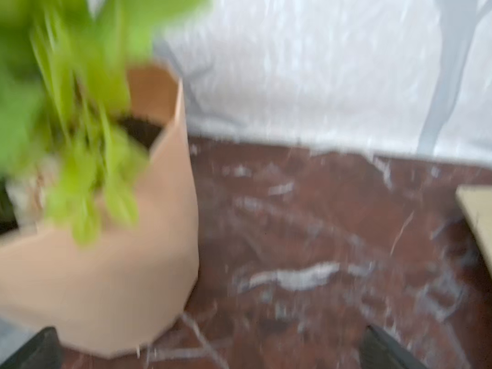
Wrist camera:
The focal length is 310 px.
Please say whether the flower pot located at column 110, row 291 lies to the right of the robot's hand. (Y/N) N.
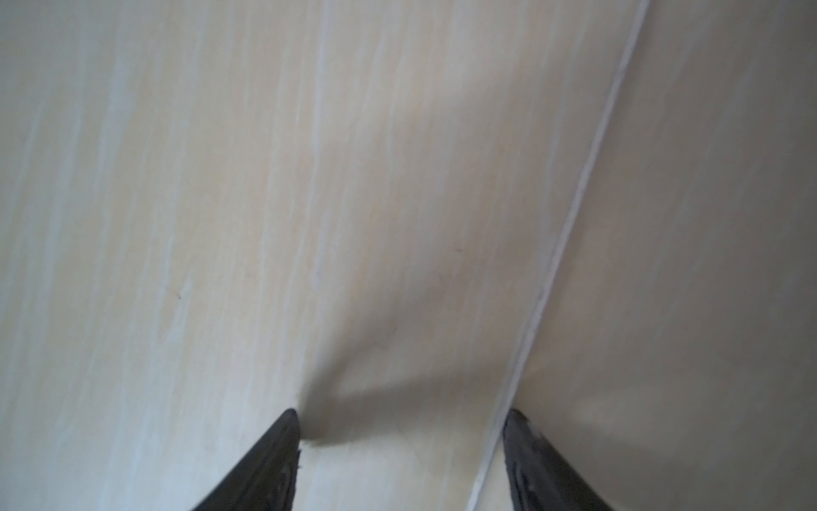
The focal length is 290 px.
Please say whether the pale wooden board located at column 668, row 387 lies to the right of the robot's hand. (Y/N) Y.
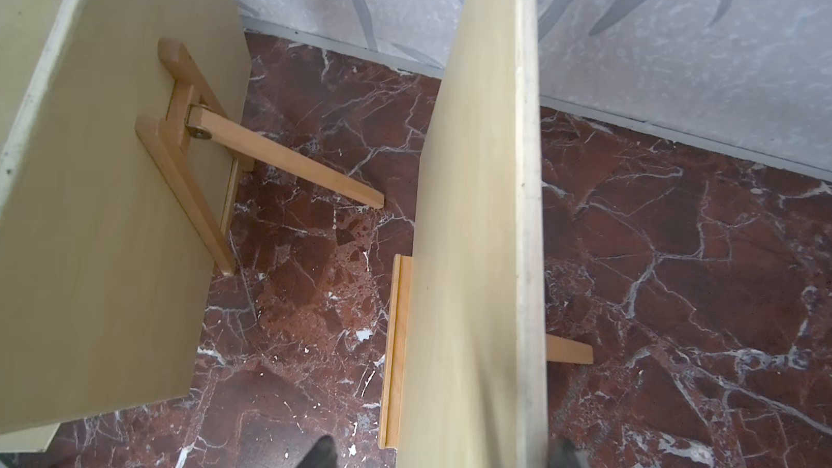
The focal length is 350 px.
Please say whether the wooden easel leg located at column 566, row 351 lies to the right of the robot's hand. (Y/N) Y.
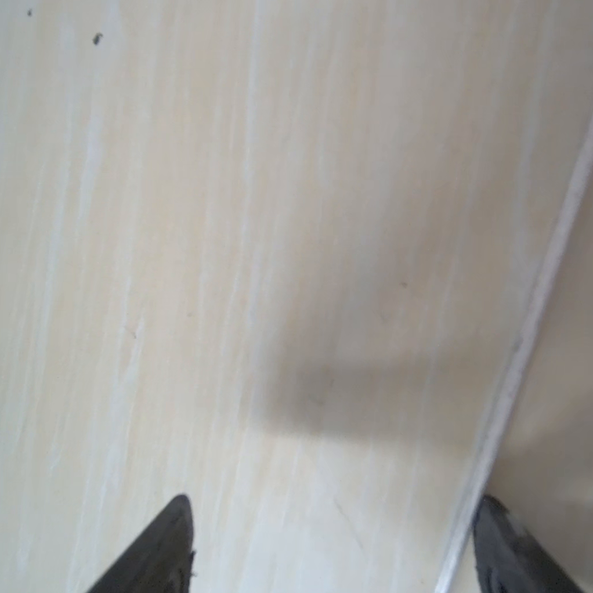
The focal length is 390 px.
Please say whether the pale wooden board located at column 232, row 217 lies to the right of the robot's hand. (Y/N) N.
